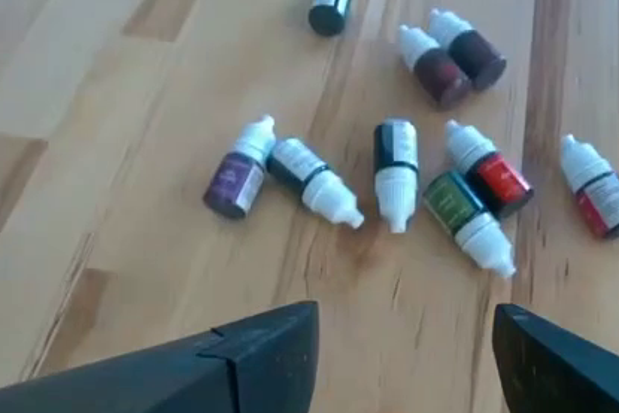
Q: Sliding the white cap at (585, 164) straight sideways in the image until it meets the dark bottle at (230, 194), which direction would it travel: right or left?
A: left
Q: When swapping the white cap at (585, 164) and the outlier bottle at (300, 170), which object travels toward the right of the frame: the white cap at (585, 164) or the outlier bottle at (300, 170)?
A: the outlier bottle
